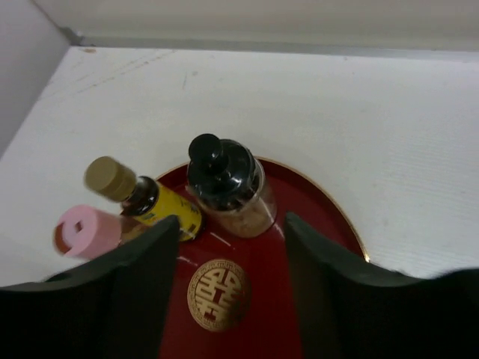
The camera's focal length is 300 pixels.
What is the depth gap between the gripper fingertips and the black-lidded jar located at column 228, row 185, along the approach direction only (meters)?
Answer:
About 0.062 m
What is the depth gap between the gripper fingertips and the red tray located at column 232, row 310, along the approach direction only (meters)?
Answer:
About 0.010 m
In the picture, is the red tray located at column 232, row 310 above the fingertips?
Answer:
No
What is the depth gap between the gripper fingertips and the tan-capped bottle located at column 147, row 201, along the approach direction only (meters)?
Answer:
About 0.063 m
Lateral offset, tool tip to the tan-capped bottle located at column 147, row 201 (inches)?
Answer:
Left by 2.8 in
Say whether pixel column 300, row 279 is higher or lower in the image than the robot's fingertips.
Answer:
Lower
